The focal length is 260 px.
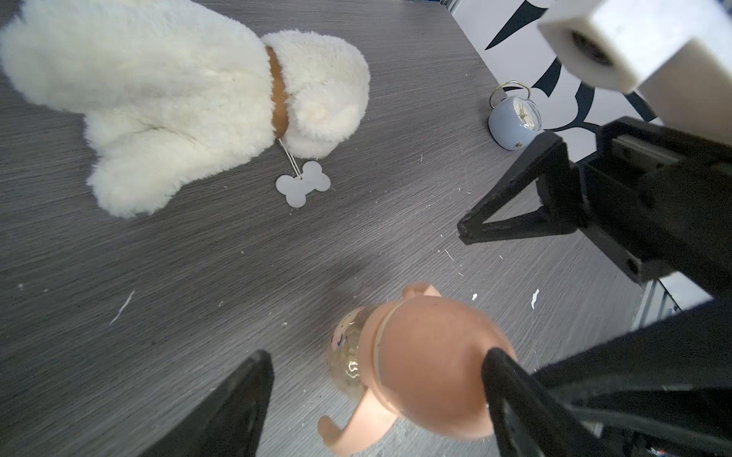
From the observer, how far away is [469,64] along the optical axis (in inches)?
21.20

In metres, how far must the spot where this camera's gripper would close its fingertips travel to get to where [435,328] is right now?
0.034

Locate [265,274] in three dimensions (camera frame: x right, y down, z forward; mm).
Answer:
(-96, 46, 230)

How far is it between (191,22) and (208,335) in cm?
20.3

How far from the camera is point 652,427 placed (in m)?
0.084

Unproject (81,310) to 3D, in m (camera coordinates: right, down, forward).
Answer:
(-0.199, 0.059, 0.174)

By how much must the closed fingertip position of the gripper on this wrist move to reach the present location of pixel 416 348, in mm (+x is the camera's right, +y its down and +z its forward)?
(19, 3, 18)

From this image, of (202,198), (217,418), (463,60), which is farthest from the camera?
(463,60)

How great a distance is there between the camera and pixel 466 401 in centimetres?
9.6

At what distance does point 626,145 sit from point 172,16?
10.34 inches

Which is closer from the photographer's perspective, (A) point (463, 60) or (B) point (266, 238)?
(B) point (266, 238)

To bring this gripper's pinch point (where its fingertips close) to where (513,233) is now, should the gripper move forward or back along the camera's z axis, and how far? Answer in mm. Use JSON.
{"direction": "forward", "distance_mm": 80}

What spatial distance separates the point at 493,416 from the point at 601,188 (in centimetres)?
13.7

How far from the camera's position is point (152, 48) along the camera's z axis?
143mm

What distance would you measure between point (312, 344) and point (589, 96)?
0.666 meters

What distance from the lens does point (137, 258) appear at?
196mm

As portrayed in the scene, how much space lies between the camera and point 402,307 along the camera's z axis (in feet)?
0.444

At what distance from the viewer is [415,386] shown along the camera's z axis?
108mm

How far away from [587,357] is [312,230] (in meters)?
0.225

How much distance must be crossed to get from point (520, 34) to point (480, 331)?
2.287ft

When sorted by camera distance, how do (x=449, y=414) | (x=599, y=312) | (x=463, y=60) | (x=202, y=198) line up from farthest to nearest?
1. (x=463, y=60)
2. (x=599, y=312)
3. (x=202, y=198)
4. (x=449, y=414)

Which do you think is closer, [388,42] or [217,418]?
[217,418]

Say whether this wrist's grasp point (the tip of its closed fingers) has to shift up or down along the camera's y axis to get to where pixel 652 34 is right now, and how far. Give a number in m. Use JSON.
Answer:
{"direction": "up", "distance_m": 0.098}

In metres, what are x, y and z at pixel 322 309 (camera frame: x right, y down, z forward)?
(-0.047, 0.079, 0.239)

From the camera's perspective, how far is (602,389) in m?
0.081

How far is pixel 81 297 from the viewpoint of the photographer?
0.176 metres
